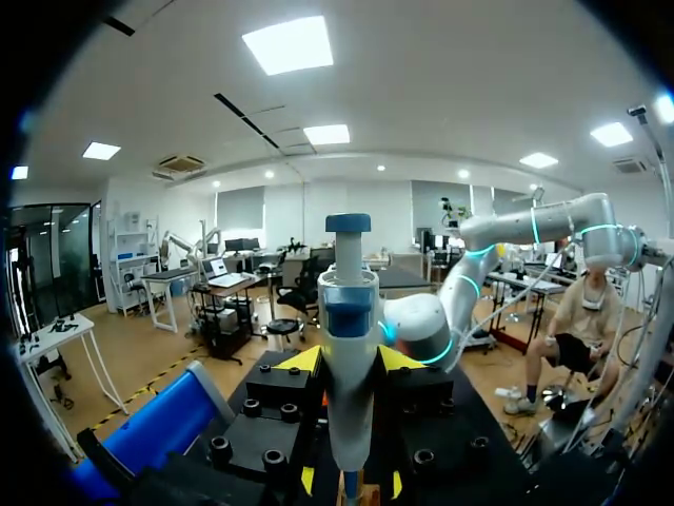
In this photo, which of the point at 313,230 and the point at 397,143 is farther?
the point at 313,230

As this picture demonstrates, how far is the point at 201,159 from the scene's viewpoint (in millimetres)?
2988

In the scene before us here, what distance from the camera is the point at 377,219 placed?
528.3 centimetres

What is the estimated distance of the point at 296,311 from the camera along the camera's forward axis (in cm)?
328.1

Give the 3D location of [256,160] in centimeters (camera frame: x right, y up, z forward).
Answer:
(-169.3, 190.1, 357.8)

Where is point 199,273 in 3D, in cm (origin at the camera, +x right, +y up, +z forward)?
(-177.4, -11.9, 225.0)

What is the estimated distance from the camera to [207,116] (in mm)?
1753

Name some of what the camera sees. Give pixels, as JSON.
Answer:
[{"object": "pipette", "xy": [348, 306]}]

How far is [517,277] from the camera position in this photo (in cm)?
198.5

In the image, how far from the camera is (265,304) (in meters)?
3.615

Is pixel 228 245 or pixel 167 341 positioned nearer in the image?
pixel 167 341

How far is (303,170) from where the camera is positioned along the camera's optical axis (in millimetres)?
4321

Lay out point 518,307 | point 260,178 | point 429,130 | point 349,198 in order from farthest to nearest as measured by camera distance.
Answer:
point 349,198
point 260,178
point 518,307
point 429,130

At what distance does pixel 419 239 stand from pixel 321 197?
2.603m

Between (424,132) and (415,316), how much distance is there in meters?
3.131

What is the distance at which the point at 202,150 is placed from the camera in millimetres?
2621

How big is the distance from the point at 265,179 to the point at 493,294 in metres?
5.649

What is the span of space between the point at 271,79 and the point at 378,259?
2.993m
